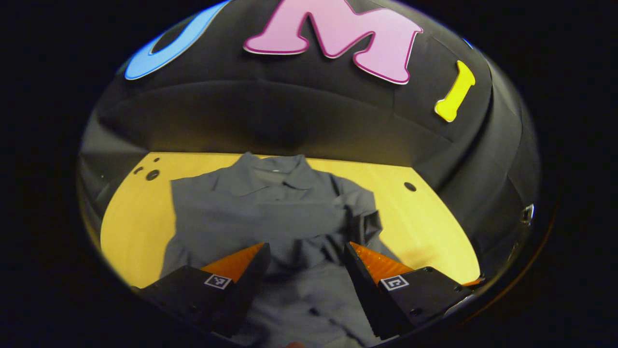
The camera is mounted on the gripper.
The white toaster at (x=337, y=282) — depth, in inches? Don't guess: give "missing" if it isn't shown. missing
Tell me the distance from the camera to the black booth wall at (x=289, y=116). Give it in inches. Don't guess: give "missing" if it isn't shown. 13.0 inches
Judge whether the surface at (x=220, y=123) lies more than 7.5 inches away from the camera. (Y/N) Y
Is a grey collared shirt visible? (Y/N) Y
